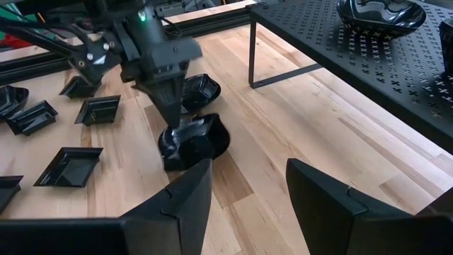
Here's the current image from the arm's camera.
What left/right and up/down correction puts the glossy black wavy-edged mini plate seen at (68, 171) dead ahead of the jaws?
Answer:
8.9 in to the left / 4.0 in down
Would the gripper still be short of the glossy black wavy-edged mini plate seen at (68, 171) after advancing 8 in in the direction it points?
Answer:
No
